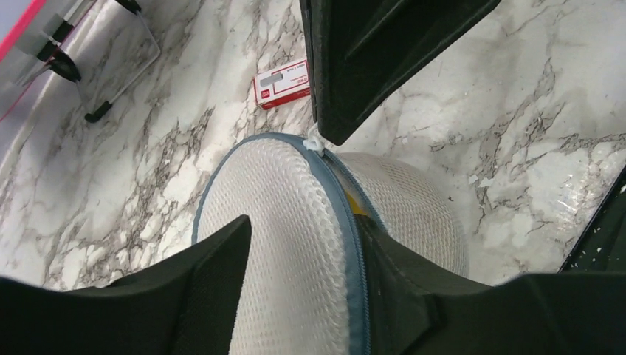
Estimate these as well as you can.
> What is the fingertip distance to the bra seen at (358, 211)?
3.0 centimeters
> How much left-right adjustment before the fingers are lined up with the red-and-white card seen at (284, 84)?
left 2.4 centimeters
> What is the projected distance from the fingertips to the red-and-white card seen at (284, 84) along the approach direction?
21.5 centimeters
